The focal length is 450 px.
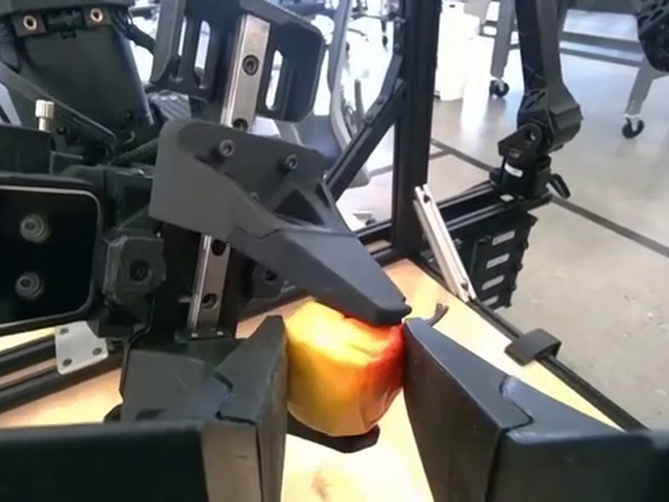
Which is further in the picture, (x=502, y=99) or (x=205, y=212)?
(x=502, y=99)

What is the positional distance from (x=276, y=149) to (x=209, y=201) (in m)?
0.036

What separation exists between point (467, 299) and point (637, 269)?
1.692 meters

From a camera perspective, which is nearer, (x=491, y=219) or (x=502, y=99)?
(x=491, y=219)

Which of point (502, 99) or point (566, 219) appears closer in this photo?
point (566, 219)

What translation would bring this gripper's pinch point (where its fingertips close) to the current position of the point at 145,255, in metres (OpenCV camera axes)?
(-0.065, -0.019, 0.035)

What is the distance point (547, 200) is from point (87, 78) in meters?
0.692

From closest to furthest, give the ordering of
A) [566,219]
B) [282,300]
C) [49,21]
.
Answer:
[49,21] → [282,300] → [566,219]

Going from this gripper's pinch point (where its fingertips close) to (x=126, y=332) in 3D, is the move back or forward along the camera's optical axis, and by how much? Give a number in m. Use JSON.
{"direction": "forward", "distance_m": 0.041}

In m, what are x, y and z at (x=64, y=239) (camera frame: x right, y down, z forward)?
(-0.084, -0.004, 0.136)

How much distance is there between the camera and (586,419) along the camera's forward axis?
0.063m

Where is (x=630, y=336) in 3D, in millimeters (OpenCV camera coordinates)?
(993, 289, 1572)

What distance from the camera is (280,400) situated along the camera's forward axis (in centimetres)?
7.1

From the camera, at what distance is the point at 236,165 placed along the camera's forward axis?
141 millimetres

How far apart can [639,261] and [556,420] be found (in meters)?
2.212

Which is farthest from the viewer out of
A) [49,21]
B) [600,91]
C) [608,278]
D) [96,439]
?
[600,91]

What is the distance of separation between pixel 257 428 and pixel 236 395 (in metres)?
0.011

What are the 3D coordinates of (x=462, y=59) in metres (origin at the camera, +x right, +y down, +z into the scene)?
(0.974, -1.471, 3.542)

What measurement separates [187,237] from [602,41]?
15.234 feet

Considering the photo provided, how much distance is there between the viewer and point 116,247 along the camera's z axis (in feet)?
0.458

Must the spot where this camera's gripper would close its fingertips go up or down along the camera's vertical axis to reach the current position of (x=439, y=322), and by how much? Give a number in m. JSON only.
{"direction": "down", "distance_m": 0.060}

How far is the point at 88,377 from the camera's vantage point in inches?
17.99

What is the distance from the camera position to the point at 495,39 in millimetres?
3570

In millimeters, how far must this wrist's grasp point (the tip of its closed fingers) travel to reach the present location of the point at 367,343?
15

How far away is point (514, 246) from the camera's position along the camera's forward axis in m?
0.716

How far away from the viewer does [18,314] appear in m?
0.128

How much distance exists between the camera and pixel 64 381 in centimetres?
44.5
